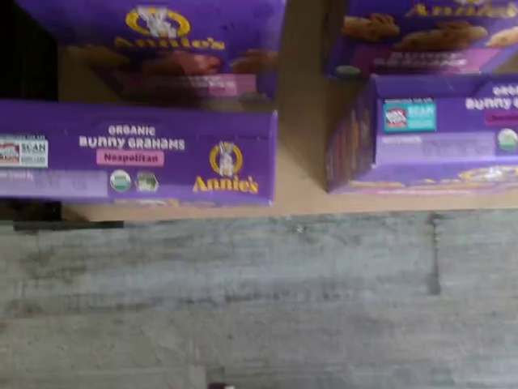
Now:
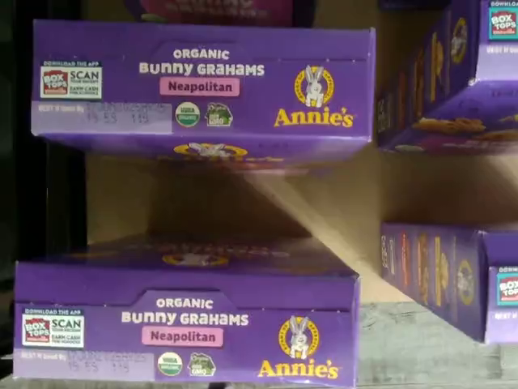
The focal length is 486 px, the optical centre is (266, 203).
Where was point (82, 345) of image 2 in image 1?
[46, 166]
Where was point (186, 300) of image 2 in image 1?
[133, 128]
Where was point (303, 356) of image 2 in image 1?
[230, 174]
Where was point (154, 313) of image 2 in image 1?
[107, 139]
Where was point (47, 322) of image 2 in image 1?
[17, 147]
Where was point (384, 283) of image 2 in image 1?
[328, 196]
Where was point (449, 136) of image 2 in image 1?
[375, 47]
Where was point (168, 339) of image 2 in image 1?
[119, 160]
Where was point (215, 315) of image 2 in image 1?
[157, 141]
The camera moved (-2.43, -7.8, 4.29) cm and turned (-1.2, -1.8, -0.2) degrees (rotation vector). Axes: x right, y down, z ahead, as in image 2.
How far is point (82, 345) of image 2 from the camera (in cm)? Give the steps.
Match in image 1: (46, 166)
Lens distortion: small
Corrected for the turn = (46, 166) rotated by (1.2, 1.8, 0.2) degrees = (64, 156)
Shift in y = 156 - 345 = -189 px
Pixels from centre = 156 - 203 = -47 px
Depth = (focal length · move down - pixels from centre · move ahead) / shift = (486 · (-7.8) - (-47) · 4.29) / (-189) = (-3790.8 - (-201.63)) / (-189) = -3589.17 / (-189) = 19.0 cm
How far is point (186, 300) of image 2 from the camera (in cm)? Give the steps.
Match in image 1: (133, 128)
Lens distortion: small
Corrected for the turn = (133, 128) rotated by (1.2, 1.8, 0.2) degrees = (149, 118)
Shift in y = 118 - 300 = -182 px
Pixels from centre = 118 - 203 = -85 px
Depth = (focal length · move down - pixels from centre · move ahead) / shift = (486 · (-7.8) - (-85) · 4.29) / (-182) = (-3790.8 - (-364.65)) / (-182) = -3426.15 / (-182) = 18.8 cm
